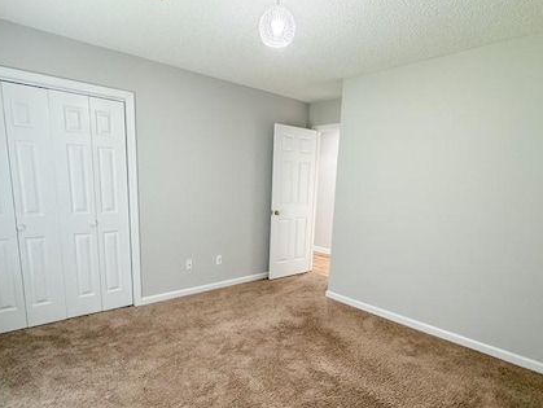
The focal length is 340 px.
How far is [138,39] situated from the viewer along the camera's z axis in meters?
2.83

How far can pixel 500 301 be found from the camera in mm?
2517

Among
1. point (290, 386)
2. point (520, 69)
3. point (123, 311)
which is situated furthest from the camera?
point (123, 311)

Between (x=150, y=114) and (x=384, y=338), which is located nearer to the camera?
(x=384, y=338)

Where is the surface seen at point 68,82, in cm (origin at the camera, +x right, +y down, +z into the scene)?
(-162, -94, 285)

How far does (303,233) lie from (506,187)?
2578 millimetres

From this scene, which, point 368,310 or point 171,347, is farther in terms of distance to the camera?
point 368,310

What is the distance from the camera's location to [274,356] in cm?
243

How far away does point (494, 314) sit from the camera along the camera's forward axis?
2544 millimetres

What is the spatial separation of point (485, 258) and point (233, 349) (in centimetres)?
208

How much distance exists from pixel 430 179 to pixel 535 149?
2.40ft

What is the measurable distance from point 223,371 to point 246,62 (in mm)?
2617

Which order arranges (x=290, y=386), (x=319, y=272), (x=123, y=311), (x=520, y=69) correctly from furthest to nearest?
(x=319, y=272) → (x=123, y=311) → (x=520, y=69) → (x=290, y=386)

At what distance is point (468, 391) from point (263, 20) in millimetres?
2524

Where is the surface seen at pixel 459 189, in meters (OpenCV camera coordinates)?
(1.52, -0.09, 2.77)

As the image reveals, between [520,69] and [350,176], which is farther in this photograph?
[350,176]

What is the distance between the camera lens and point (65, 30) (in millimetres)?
2716

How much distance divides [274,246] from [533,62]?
3004 mm

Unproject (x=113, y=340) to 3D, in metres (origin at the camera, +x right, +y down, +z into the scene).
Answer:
(-1.26, 1.10, 2.61)

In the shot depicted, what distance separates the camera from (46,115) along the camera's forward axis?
109 inches

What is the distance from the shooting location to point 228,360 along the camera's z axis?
2.36 m

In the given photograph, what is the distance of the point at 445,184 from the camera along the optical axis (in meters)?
2.85

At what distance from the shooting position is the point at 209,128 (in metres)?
3.74
